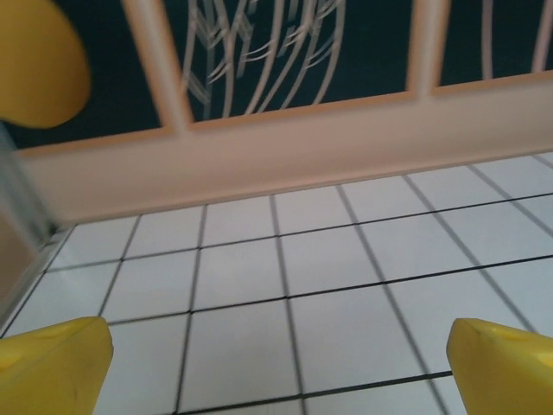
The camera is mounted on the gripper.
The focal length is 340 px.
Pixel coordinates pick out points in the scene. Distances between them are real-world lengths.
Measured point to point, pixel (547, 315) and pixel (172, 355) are 33.4 centimetres apart.
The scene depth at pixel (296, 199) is 49.4 centimetres.
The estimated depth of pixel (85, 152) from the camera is 49.5 centimetres.
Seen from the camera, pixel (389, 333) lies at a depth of 30.0 centimetres.
